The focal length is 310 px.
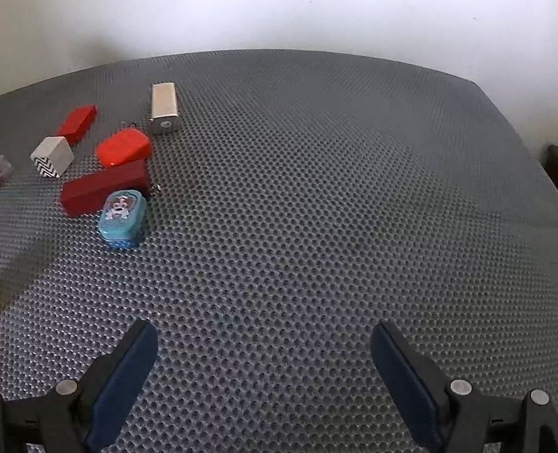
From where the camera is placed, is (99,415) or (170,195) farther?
(170,195)

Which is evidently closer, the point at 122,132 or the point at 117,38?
the point at 122,132

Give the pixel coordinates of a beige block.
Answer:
[165, 109]

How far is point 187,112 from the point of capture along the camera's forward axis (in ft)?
0.989

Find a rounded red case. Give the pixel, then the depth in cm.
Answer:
[124,147], 24.0 cm

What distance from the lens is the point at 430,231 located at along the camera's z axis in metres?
0.213

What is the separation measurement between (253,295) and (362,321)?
6.8 cm

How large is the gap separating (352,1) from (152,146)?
35.1cm

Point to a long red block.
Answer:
(105,186)

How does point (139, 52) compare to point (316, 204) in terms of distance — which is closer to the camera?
point (316, 204)

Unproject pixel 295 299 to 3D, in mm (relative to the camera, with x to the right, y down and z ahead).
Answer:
(10, 44, 181)

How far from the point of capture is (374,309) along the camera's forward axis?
0.578 feet

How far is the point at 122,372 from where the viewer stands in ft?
0.243

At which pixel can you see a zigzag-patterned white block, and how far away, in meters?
(52,157), 0.228 meters

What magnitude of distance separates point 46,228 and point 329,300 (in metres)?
0.233

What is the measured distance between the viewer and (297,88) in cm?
33.6

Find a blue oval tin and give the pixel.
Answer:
(123, 219)

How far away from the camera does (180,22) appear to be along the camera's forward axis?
1.217 ft

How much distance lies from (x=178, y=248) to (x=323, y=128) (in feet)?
0.587

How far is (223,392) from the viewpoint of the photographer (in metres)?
0.145

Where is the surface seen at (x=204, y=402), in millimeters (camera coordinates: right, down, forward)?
(-39, 94, 141)

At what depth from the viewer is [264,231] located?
0.211 m
